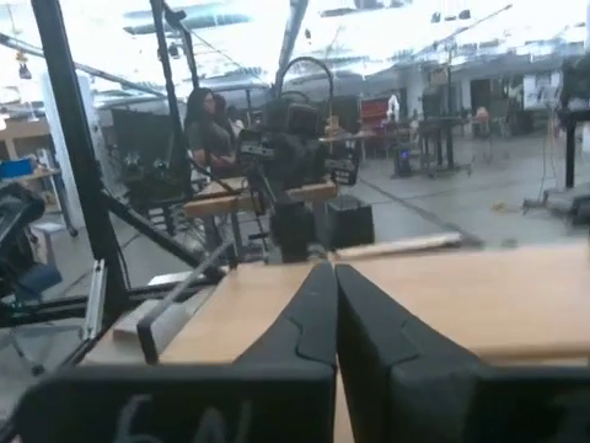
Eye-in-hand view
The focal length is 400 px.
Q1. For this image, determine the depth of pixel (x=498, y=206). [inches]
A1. About 160.7 in.

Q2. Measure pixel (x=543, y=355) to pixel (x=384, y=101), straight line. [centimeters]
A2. About 500.2 cm.

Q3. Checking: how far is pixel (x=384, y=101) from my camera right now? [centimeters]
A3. About 489.8 cm.

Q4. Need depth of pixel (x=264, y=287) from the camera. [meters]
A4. About 0.396 m.

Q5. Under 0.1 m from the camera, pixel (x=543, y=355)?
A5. No.

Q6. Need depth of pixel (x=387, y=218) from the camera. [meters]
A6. About 4.183 m.

